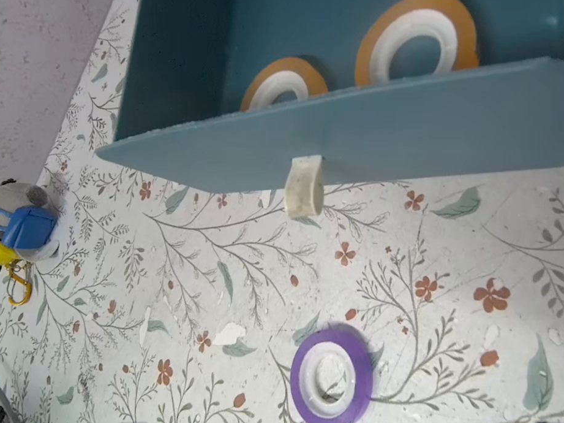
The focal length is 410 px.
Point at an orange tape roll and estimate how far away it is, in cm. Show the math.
Location: (427, 15)
Edge pixels: (361, 45), (475, 26)
Span in the image = sqrt((475 - 361)^2 + (45 - 26)^2) = 116 px
Actual span: about 5.0 cm
Depth = focal length * actual span / span in the image = 410 * 5.0 / 116 = 17.7 cm
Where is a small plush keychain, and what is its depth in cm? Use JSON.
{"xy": [19, 219], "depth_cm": 44.8}
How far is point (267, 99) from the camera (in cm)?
21.6
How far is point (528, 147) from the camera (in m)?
0.134
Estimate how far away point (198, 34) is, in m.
0.231
